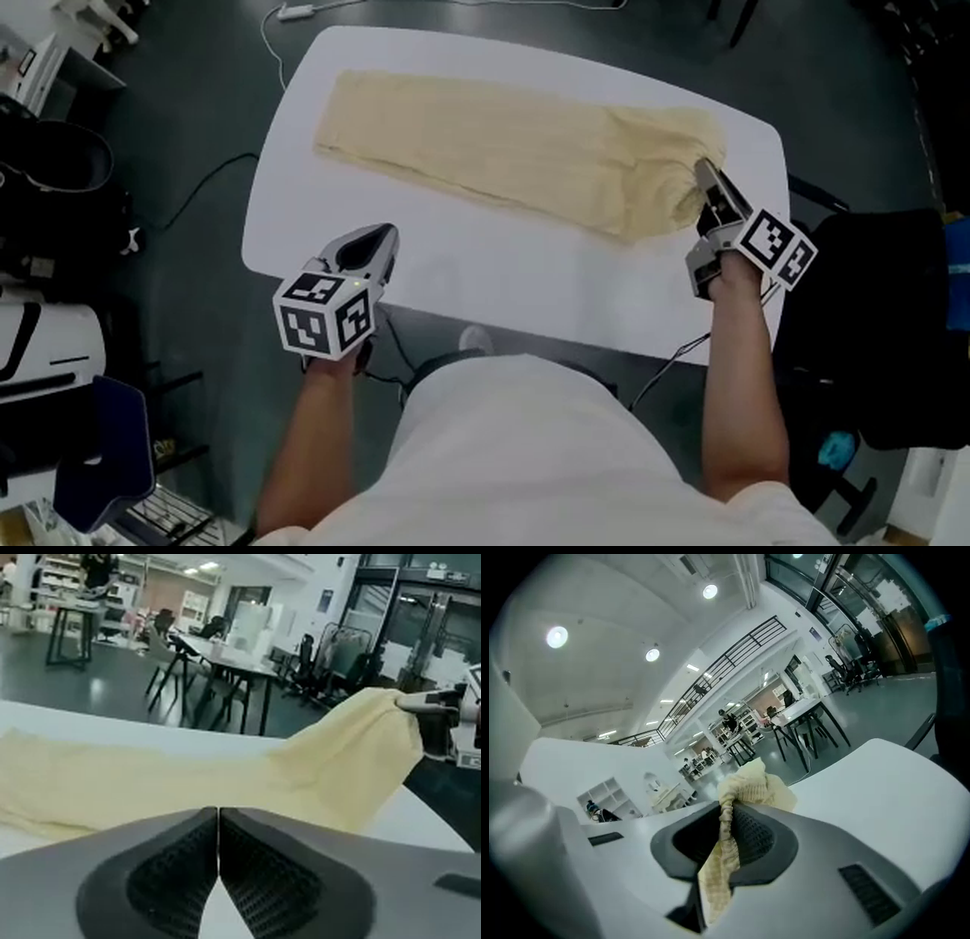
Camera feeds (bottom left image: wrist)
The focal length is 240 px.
Where along the depth axis is the pants near (183,767), counting from the camera in m? Answer in a sentence.
It's about 0.51 m away.
What's the depth of point (423,584) in this frame in m? Tell me briefly.
Depth: 2.77 m.
Let me know the depth of point (112,617). (Unit: m) Answer in a sentence.
I'd estimate 4.13 m.
Tell me how far into the scene point (47,760) sits, measured from the camera. (Unit: m) Tell me briefly.
About 0.35 m from the camera.
For my depth test, please say which of point (54,762) and point (236,714) is the farther object. Answer in a sentence.
Point (236,714) is further.
